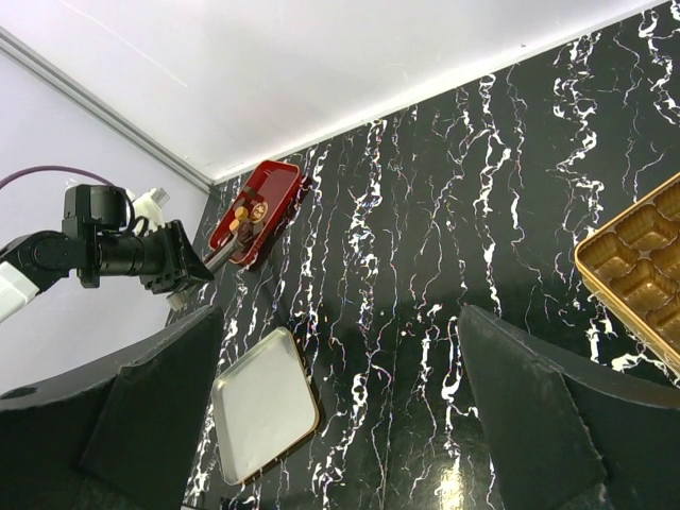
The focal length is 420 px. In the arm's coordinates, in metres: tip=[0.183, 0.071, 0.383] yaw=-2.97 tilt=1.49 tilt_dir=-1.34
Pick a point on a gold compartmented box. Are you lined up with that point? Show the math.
Gold compartmented box: at (629, 260)
Going straight down, the gripper lands at: (560, 456)
Offset right in the picture ≈ 0.120 m
Offset up in the picture ≈ 0.172 m
Picture right, in the arm's axes = (cos(yaw), sin(yaw)) = (cos(-2.97), sin(-2.97)) = (-0.985, -0.171)
Picture up, in the arm's axes = (-sin(yaw), cos(yaw)) = (0.171, -0.985)
Move = offset right * picture right + offset up * picture up = 0.120 * (-0.985, -0.171) + 0.172 * (0.171, -0.985) = (-0.089, -0.190) m
Target = tip + move = (0.183, 0.071) + (-0.089, -0.190) = (0.094, -0.119) m
Length of the move = sqrt((-0.089)^2 + (-0.190)^2) = 0.210 m
Lined up (within 0.02 m)? 0.210 >= 0.02, so no
